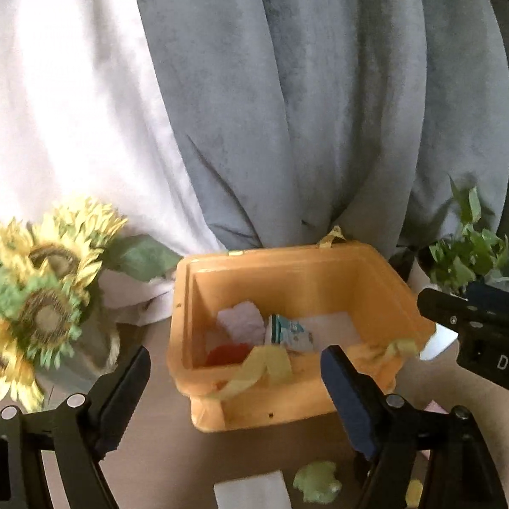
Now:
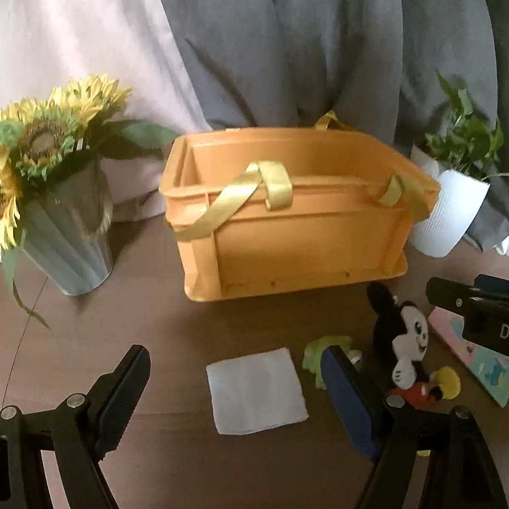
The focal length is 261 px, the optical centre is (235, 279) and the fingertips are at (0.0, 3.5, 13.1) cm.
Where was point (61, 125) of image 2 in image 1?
[62, 297]
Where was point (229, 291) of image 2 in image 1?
[232, 423]
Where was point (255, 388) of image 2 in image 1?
[254, 503]
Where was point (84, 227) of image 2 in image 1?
[95, 366]
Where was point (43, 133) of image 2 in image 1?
[44, 306]
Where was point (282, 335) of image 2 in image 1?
[277, 460]
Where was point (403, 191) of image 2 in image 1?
[397, 353]
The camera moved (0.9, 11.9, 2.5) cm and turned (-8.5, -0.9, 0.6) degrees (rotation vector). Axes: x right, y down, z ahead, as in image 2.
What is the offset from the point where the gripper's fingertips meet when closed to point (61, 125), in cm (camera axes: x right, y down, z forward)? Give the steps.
In image 1: (62, 297)
Lens distortion: too large to triangulate
Depth ≈ 15.0 cm
Right of the camera ≈ -14.2 cm
Down from the camera ≈ -12.6 cm
From the fingertips = (right, down, depth) - fingertips = (-14.2, -12.6, 15.0) - (0.0, 3.5, 13.1) = (-14.2, -16.1, 1.9) cm
Would the fingertips close on that exact spot? no
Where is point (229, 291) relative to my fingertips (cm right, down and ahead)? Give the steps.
In image 1: (232, 423)
Lens distortion: too large to triangulate
Depth ≈ 28.4 cm
Right of the camera = (x - centre x) × depth / focal length = (229 - 235) × 28.4 / 261 = -0.7 cm
Down from the camera = (y - centre y) × depth / focal length = (291 - 279) × 28.4 / 261 = 1.3 cm
From the fingertips = (right, down, depth) - fingertips = (-0.7, 1.3, 28.4) - (0.0, 3.5, 13.1) = (-0.7, -2.2, 15.3) cm
Would the fingertips close on that exact spot? no
